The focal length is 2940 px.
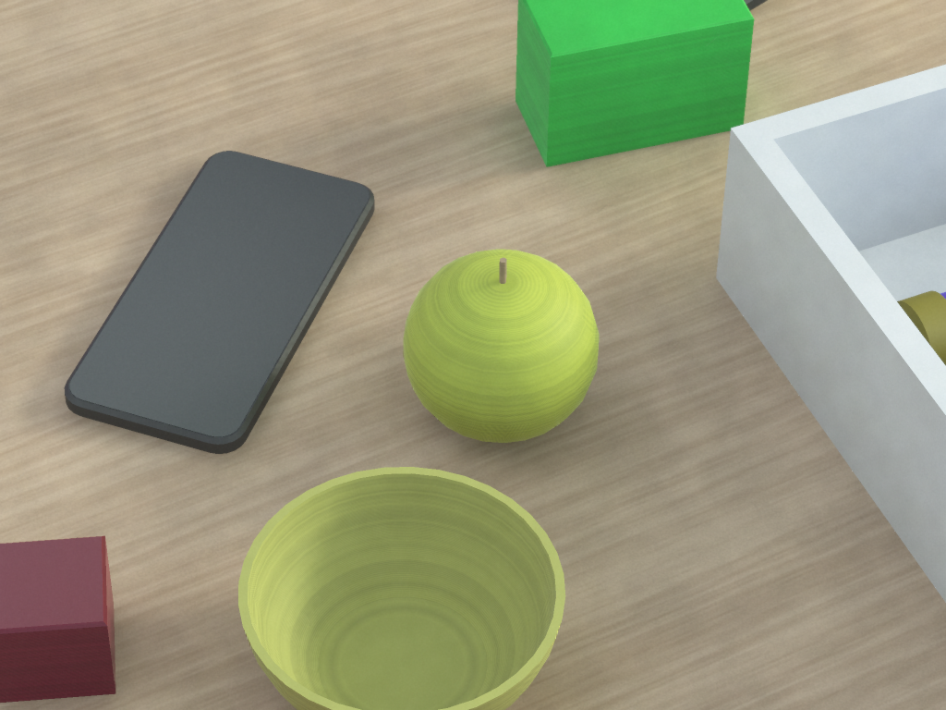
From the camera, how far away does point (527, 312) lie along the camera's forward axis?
100.4cm

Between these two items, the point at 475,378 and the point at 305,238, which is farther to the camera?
the point at 305,238

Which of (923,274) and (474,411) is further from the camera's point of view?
(923,274)

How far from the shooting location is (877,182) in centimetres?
108.7

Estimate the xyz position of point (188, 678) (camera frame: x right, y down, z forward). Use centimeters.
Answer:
(-9.4, 10.7, 97.1)

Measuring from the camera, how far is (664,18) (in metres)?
1.12

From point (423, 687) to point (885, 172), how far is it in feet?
0.89

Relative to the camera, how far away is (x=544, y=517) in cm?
102.1

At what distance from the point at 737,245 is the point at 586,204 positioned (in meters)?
0.08

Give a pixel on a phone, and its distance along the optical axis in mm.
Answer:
(221,302), 1080 mm

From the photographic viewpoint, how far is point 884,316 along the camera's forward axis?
3.232ft

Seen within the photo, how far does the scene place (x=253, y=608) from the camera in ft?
3.11

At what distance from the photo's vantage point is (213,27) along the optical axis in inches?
47.31

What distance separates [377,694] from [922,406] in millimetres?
202

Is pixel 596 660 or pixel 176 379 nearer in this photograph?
pixel 596 660

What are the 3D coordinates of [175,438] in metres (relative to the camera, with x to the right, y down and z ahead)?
(-0.105, 0.030, 1.040)

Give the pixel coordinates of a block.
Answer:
(629, 73)

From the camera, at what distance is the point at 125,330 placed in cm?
107.0

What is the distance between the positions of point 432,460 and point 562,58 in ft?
0.56
